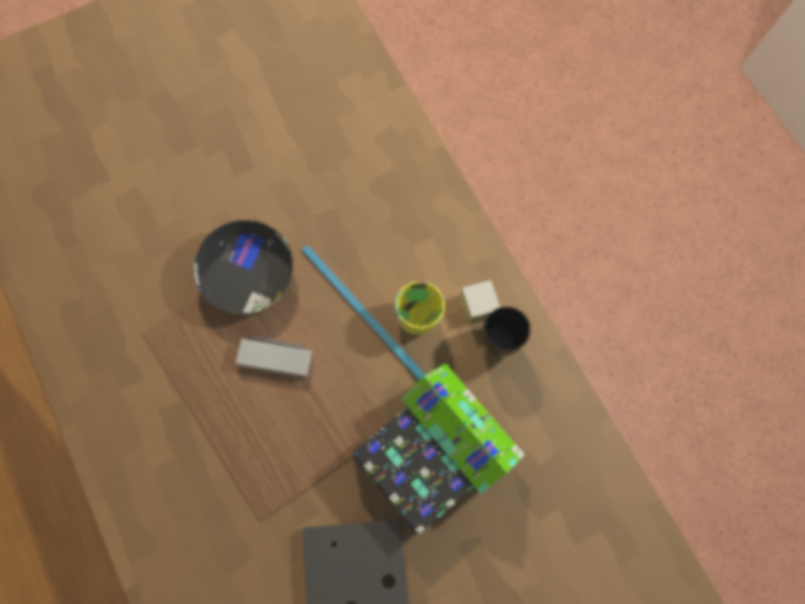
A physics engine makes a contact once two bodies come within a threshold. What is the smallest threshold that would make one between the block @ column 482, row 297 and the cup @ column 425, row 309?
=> Approximately 3.9 centimeters.
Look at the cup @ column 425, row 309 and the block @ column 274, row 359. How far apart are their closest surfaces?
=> Approximately 12.9 centimeters.
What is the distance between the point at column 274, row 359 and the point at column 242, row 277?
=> Approximately 13.8 centimeters.
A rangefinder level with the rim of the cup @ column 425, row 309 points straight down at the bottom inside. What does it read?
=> Approximately 5.9 centimeters.
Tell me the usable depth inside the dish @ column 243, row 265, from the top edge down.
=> Approximately 3.1 centimeters.
